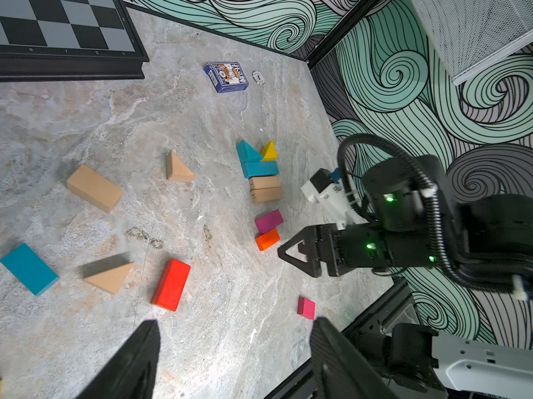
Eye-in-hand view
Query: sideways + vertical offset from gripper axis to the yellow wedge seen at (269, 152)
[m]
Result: The alignment correction needed for the yellow wedge seen at (269, 152) in the gripper's own frame is 0.076 metres to the right and 0.054 metres down.
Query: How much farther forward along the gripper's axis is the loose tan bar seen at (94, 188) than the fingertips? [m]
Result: The loose tan bar seen at (94, 188): 0.208 metres.
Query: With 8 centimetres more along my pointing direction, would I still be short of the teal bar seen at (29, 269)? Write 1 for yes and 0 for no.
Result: 1
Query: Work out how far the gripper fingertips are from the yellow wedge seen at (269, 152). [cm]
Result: My estimate: 42.9 centimetres.
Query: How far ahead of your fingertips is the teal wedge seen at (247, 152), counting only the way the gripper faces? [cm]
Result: About 39.1 centimetres, forward only.
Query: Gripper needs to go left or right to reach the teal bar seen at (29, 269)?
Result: Left, no doubt.
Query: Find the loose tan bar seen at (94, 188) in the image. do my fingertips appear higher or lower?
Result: The fingertips are lower in the image.
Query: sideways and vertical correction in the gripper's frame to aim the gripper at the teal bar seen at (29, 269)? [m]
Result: To line the gripper up with the teal bar seen at (29, 269) in its own frame, it should move 0.218 metres to the left and 0.087 metres down.
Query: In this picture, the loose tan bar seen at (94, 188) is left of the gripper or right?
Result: It's left for the loose tan bar seen at (94, 188).
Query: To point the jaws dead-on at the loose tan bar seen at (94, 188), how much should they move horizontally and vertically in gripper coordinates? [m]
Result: To center the loose tan bar seen at (94, 188) on the tool axis, the gripper moves 0.179 metres to the left and 0.036 metres down.
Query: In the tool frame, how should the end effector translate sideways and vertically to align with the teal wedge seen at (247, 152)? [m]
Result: The sideways and vertical offset from the gripper's axis to the teal wedge seen at (247, 152) is 0.028 metres to the right and 0.046 metres down.
